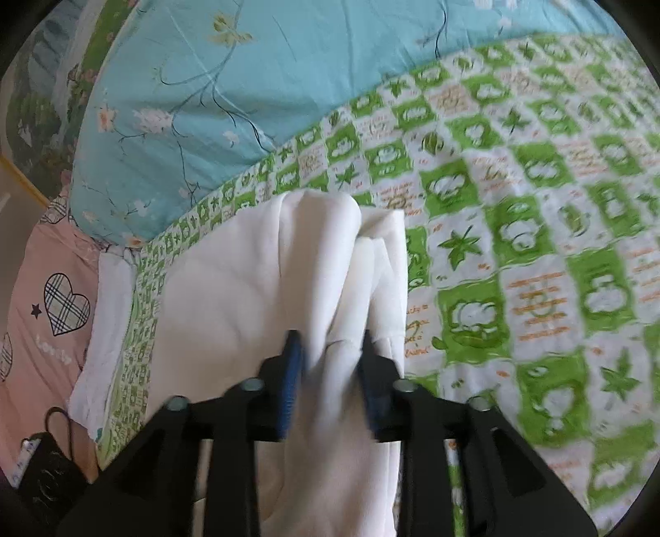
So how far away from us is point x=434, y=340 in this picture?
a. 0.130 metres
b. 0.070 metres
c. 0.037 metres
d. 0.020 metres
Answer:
a
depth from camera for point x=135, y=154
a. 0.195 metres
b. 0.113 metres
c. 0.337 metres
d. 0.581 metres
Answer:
c
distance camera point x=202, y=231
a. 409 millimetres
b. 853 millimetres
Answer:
a
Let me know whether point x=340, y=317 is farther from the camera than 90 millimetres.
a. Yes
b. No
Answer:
a
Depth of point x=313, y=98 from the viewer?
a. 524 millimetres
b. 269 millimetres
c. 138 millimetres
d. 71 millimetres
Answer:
b
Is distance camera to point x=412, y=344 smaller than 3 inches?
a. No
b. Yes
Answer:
a
